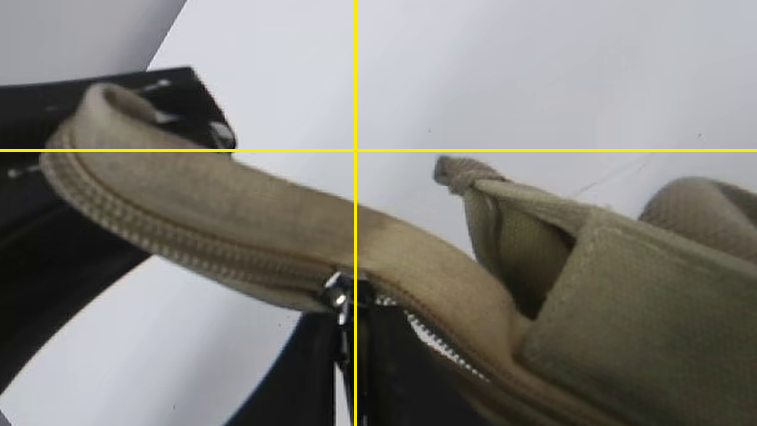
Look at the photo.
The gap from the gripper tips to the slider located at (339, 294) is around 16 millimeters.
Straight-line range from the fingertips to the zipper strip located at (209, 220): 40 millimeters.
